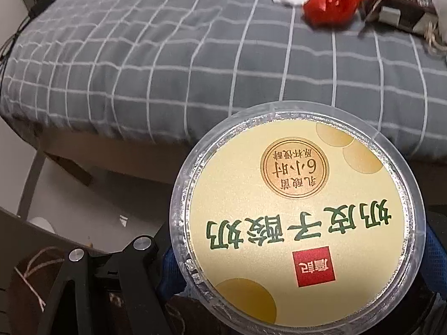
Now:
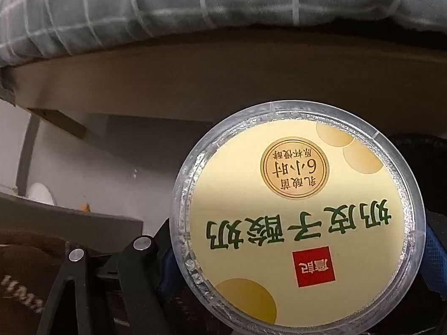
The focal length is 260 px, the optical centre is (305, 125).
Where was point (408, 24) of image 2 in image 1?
hidden
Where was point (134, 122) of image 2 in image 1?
[138, 179]
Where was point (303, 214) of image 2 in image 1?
moved
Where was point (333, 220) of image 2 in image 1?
moved
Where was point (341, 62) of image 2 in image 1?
hidden
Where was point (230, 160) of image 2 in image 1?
moved
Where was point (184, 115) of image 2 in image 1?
hidden
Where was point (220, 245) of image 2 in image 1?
on the gripper
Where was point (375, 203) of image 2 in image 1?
moved
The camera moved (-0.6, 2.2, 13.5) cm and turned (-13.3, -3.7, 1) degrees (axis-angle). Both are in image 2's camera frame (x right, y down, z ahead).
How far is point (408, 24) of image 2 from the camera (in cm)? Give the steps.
Match in image 1: hidden, so can't triangulate
Estimated depth ≈ 11.7 cm
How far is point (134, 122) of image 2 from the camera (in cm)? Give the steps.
Match in image 1: (138, 179)
Lens distortion: too large to triangulate
Estimated depth ≈ 61.5 cm
